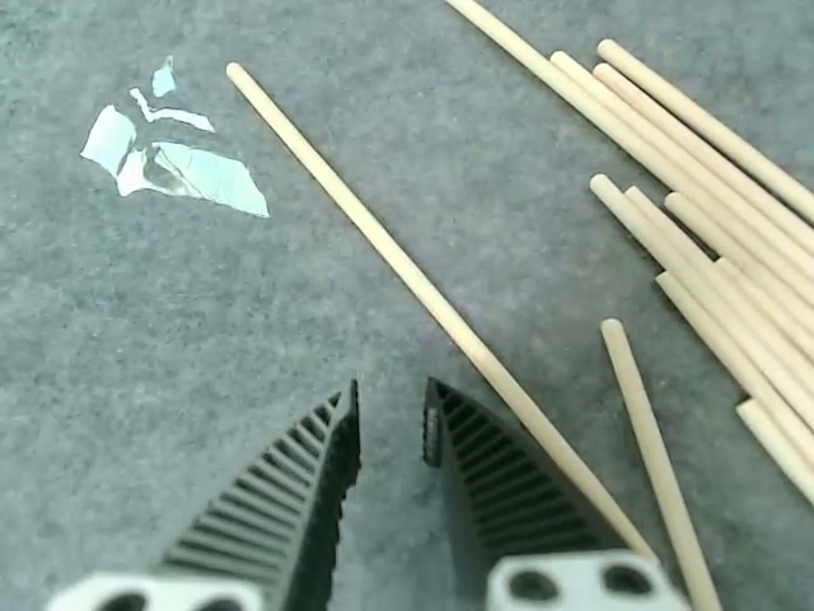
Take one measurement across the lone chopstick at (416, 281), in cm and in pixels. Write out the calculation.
True size: about 19.5 cm
Endpoints: (230, 62), (651, 557)
Size in the image = sqrt((651 - 230)^2 + (557 - 62)^2) = 650 px
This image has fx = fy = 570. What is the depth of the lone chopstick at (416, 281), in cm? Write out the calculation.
Distance = focal length * true size / size in the image = 570 * 19.5 / 650 = 17.1 cm
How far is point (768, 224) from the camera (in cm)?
16.5
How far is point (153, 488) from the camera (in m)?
0.158
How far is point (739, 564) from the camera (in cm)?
14.3
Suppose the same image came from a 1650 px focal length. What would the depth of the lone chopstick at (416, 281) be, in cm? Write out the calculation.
Distance = focal length * true size / size in the image = 1650 * 19.5 / 650 = 49.5 cm
